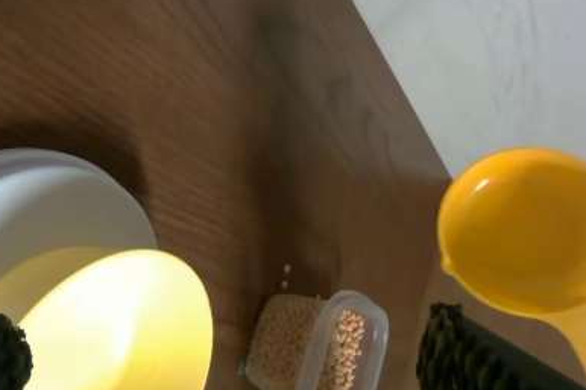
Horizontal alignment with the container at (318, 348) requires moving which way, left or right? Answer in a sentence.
To line up with the container at (318, 348), the gripper must shift right.
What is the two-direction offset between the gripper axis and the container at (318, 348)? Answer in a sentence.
The sideways and vertical offset from the gripper's axis to the container at (318, 348) is 7.1 centimeters right and 22.0 centimeters down.
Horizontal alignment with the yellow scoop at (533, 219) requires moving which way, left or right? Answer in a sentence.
To line up with the yellow scoop at (533, 219), the gripper must shift right.
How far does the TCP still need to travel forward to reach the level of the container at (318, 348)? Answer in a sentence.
The remaining forward travel before the fingers are even with the container at (318, 348) is 20.9 centimeters.
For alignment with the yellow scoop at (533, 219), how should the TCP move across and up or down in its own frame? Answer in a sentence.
Aligning the claw with the yellow scoop at (533, 219) in gripper coordinates takes 12.7 centimeters right and 3.5 centimeters down.
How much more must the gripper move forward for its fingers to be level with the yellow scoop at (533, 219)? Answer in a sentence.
The remaining forward travel before the fingers are even with the yellow scoop at (533, 219) is 10.0 centimeters.
